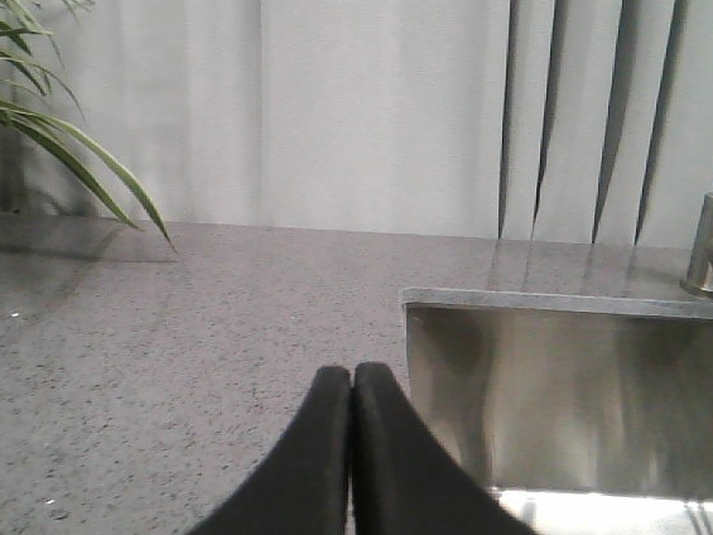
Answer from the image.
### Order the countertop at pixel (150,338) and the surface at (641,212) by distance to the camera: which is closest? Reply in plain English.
The countertop at pixel (150,338) is in front.

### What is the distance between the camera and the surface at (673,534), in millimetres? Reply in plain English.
Roughly 542 mm.

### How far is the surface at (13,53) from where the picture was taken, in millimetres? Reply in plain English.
The surface at (13,53) sits about 609 mm away.

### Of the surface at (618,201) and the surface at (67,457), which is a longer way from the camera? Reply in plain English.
The surface at (618,201), I'd say.

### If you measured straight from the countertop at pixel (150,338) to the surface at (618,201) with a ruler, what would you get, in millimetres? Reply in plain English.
About 518 mm apart.

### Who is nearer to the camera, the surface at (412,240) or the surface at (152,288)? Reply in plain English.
The surface at (152,288) is nearer the lens.

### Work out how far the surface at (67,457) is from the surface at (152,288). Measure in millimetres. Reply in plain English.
Roughly 230 mm.

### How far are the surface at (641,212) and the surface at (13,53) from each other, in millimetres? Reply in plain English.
It's about 678 mm.

